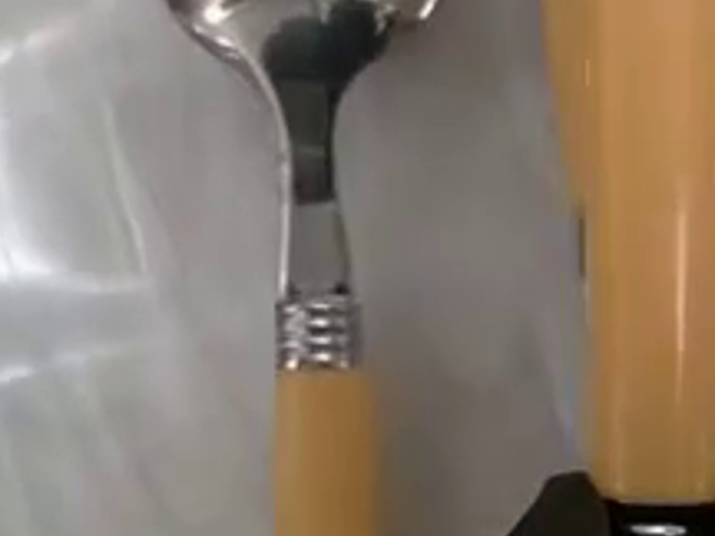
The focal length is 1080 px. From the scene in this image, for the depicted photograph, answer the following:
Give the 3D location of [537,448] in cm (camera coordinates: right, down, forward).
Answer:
(2.6, 2.6, 15.1)

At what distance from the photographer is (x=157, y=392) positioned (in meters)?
0.168

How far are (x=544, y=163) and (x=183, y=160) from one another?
54 mm

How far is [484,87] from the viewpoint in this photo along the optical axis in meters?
0.153

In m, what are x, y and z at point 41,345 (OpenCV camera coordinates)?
(-0.047, 0.012, 0.173)

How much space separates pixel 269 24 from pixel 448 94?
30 mm

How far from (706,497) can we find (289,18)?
79 millimetres

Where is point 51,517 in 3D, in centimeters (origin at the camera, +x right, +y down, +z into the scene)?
(-4.6, 3.9, 17.3)

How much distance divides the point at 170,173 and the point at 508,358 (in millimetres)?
57

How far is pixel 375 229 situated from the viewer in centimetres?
15.8

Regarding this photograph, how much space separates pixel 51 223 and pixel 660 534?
0.372ft

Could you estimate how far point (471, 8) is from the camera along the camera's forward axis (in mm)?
153

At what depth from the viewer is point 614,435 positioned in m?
0.091

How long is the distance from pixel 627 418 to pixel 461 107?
0.243 feet

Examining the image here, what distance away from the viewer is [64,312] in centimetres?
17.2

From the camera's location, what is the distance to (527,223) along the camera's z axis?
0.498ft

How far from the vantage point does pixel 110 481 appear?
0.170 m

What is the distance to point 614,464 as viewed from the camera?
3.58 inches
